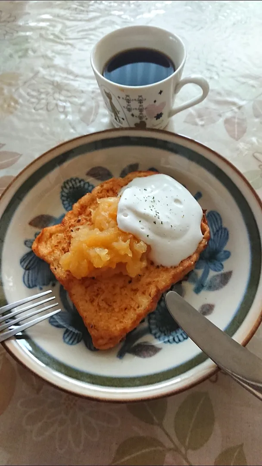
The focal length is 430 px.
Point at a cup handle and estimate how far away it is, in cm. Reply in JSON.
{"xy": [195, 99], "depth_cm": 38.7}
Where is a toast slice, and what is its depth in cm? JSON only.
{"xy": [118, 289], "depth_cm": 33.5}
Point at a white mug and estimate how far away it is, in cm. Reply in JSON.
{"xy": [147, 95], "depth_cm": 35.7}
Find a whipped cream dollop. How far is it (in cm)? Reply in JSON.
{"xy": [161, 217], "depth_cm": 33.8}
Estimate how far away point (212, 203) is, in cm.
36.7
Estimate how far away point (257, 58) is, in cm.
46.2
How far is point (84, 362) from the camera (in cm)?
30.4
